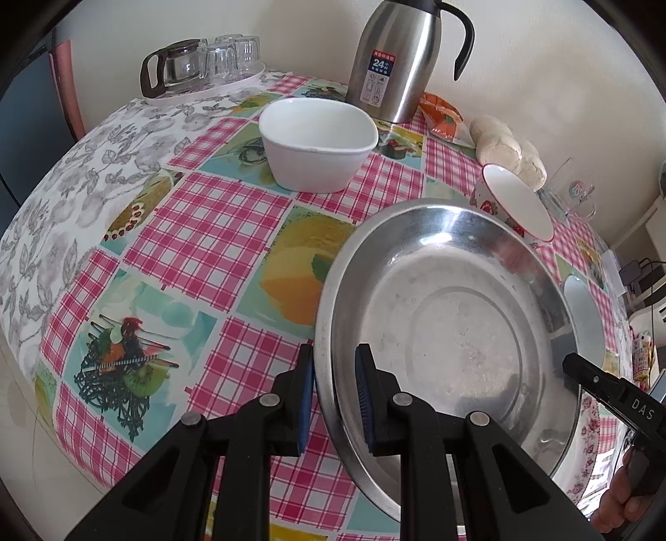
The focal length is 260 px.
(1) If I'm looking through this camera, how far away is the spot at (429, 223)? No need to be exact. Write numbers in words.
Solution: Eighteen centimetres.
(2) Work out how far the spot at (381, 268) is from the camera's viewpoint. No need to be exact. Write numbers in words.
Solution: Seventeen centimetres.
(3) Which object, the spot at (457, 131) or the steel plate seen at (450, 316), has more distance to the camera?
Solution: The spot at (457, 131).
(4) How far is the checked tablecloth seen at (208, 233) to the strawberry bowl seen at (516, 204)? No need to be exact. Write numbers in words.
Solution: Thirty-five centimetres.
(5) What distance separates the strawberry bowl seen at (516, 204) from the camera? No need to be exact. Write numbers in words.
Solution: Twenty-five centimetres.
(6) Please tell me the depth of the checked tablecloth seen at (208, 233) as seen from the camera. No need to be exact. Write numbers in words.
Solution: Twenty centimetres.
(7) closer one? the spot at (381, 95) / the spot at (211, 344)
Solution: The spot at (211, 344).
